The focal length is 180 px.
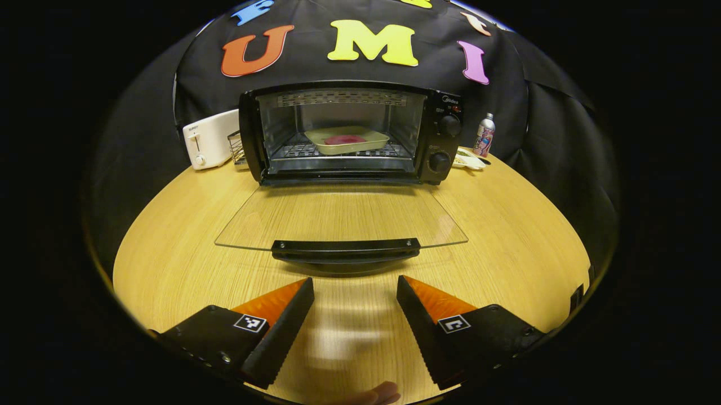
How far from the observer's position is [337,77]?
45.2cm

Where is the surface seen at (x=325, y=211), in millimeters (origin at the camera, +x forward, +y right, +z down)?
(251, -46, 10)

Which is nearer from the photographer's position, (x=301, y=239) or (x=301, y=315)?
(x=301, y=315)

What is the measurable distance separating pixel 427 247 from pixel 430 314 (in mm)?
133

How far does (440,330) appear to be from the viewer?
61mm

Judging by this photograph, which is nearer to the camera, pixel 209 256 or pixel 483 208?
pixel 209 256

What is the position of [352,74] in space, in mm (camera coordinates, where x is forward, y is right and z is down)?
(450, -19, -502)

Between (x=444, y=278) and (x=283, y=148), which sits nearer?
(x=444, y=278)

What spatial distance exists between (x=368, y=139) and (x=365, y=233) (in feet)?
0.670

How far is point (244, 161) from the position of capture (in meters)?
0.340

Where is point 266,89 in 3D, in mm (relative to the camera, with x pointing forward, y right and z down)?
(170, -125, -180)

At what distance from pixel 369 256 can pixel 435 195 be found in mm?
200

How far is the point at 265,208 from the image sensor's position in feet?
0.821

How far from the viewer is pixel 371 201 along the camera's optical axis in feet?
0.896

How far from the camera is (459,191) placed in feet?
1.011

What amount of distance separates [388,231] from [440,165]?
0.146 meters

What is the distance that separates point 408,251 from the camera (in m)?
0.155

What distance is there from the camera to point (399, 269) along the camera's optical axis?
0.598 feet

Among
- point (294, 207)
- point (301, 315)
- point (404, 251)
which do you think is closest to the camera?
point (301, 315)

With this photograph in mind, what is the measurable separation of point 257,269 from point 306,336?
0.100 metres

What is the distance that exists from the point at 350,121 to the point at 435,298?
1.515ft

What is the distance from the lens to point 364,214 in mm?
248

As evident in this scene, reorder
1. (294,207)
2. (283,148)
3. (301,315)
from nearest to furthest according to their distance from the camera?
1. (301,315)
2. (294,207)
3. (283,148)
